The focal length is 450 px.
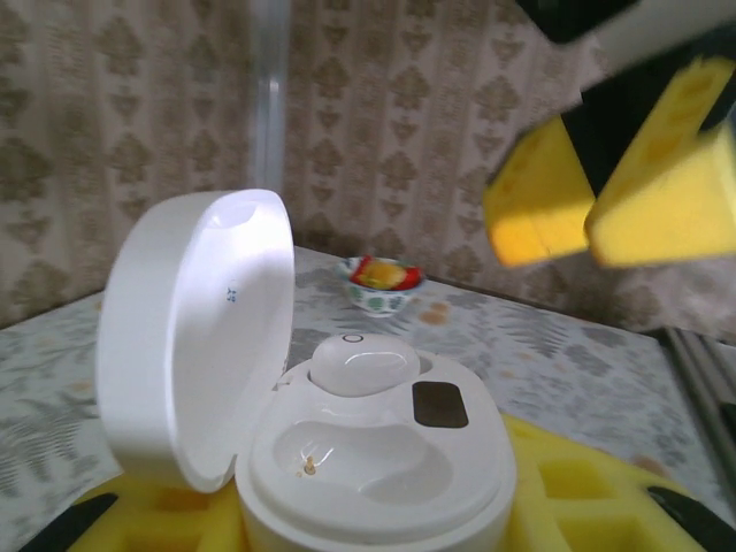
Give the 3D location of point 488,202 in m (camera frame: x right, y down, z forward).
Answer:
(0.046, -0.029, 0.178)

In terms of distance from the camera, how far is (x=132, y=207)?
24.25 inches

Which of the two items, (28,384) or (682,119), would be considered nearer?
(682,119)

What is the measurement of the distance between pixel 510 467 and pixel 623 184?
0.095m

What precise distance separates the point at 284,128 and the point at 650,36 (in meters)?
0.738

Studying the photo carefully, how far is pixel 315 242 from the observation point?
883mm

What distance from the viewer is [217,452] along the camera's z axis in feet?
0.196

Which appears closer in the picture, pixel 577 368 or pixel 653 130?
pixel 653 130

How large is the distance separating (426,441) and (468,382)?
23 mm

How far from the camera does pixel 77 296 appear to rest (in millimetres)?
567

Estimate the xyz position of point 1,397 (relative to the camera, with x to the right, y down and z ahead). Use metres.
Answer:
(-0.321, 0.104, 0.384)

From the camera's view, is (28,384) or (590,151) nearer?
(590,151)

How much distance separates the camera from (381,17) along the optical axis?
0.707m

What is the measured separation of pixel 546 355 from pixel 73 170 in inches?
24.33

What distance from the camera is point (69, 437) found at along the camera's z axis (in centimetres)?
35.2

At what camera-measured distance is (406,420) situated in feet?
0.227

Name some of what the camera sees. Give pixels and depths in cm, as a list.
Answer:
- charging case (374,506): 5.1 cm

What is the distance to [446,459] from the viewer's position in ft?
0.199
